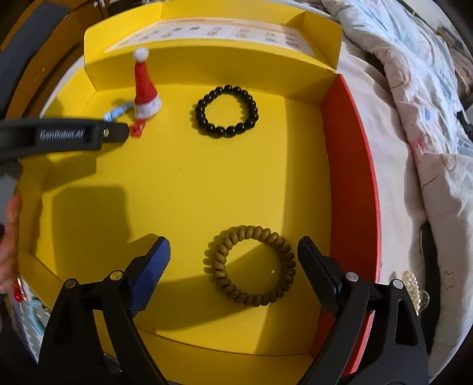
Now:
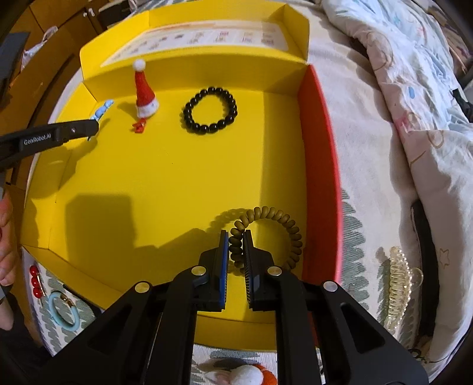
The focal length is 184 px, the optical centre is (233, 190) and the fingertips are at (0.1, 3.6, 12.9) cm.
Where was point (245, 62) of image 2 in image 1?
[270, 61]
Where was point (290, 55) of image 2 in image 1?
[318, 61]
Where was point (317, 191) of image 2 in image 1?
[347, 212]
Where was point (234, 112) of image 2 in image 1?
[255, 116]
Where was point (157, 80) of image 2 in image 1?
[168, 71]
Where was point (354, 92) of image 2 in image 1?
[372, 109]
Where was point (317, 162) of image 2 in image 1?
[347, 180]
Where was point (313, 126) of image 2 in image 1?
[343, 141]
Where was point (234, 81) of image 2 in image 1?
[254, 82]
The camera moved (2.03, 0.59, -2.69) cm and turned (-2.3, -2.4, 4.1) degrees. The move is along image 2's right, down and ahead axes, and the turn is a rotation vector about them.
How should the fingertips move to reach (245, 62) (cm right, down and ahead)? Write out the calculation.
Match in image 1: (270, 61)
Lens distortion: too large to triangulate
Depth ≈ 16.8 cm
Right of the camera ≈ 1.4 cm
Down from the camera ≈ -14.2 cm
From the fingertips = (right, down, depth) − fingertips = (1.4, -14.2, 16.8) − (0.1, 3.6, 12.9) = (1.3, -17.8, 3.9) cm
Would the fingertips close on that exact spot? no
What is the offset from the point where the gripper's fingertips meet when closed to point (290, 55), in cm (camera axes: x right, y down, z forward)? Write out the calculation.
Match in image 1: (318, 61)
Lens distortion: too large to triangulate
Depth ≈ 16.0 cm
Right of the camera ≈ 6.5 cm
Down from the camera ≈ -15.3 cm
From the fingertips = (right, down, depth) − fingertips = (6.5, -15.3, 16.0) − (0.1, 3.6, 12.9) = (6.4, -18.9, 3.1) cm
Would the fingertips close on that exact spot? no
